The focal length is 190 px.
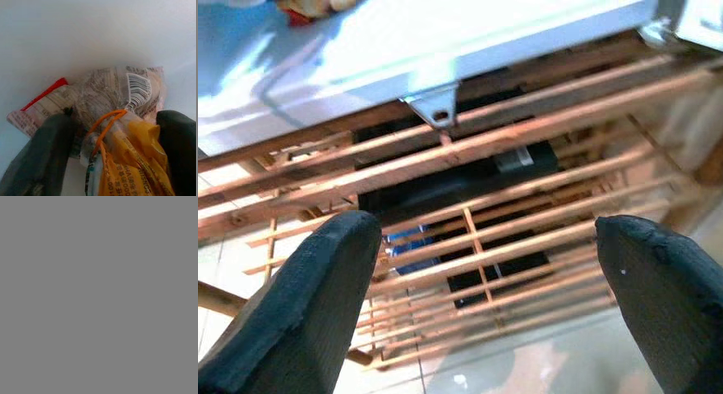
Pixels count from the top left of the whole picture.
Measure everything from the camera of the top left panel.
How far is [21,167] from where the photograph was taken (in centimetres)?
6.1

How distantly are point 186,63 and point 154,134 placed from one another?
7.7cm

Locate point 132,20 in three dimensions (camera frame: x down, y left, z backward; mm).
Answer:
(-45, -20, -107)

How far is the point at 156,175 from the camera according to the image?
0.223ft

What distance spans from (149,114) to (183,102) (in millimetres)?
43

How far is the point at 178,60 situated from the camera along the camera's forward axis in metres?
0.129

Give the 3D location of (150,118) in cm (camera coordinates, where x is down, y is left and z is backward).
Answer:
(1.1, -2.8, -10.0)

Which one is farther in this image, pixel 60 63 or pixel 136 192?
pixel 60 63

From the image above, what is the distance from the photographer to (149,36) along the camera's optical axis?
0.115 m

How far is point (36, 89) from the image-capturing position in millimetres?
111

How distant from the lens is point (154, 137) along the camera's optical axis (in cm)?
7.6

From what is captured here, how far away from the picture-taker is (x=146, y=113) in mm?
101

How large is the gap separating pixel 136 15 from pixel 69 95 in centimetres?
6.0

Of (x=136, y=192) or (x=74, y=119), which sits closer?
(x=136, y=192)

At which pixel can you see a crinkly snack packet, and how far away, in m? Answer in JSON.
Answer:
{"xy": [131, 93], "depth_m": 0.099}

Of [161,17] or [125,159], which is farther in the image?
[161,17]

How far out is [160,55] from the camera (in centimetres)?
12.4

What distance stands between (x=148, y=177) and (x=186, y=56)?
9.6cm
